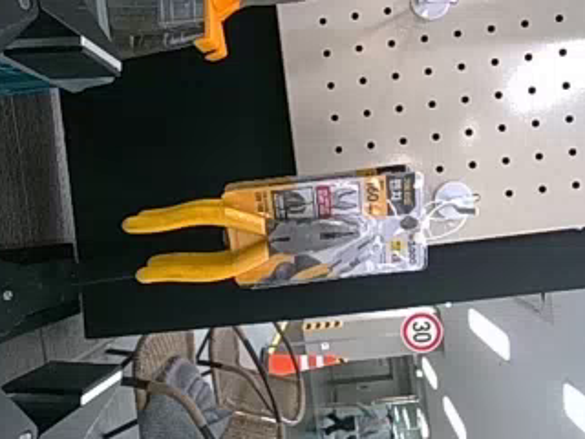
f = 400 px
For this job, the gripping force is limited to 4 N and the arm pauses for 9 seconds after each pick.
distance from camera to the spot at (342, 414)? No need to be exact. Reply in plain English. The spot at (342, 414) sits about 310 cm away.
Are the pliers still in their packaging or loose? Still in their packaging
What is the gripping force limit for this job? 4 N
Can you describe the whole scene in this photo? The view is turned sideways and shows packaged pliers with yellow handles hanging from a board full of holes, with part of another orange item nearby. Behind the board are woven chairs, an orange-and-white traffic cone, a round sign and bright ceiling lights. Dark gripper parts show along one edge of the picture.
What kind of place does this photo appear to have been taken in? A large indoor room with ceiling lights
